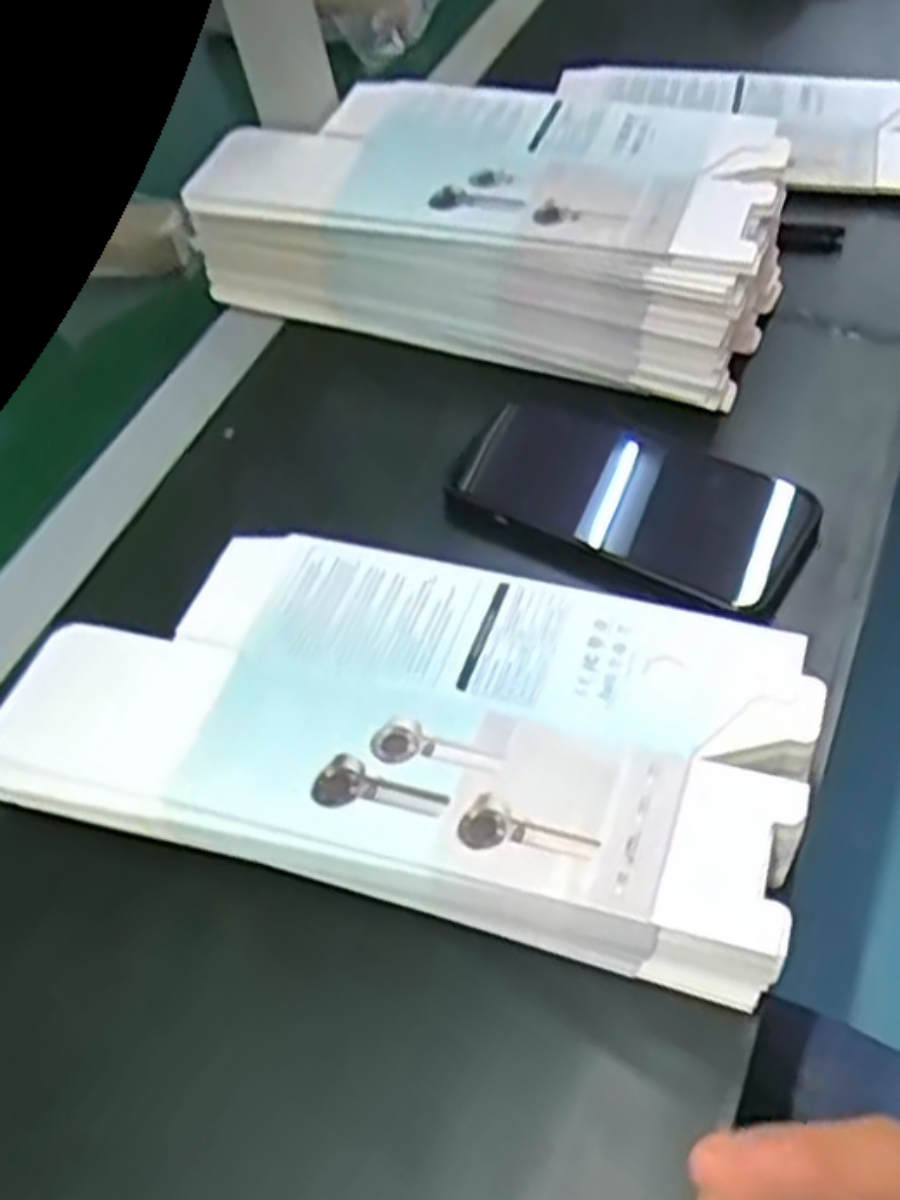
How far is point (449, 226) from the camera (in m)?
0.531
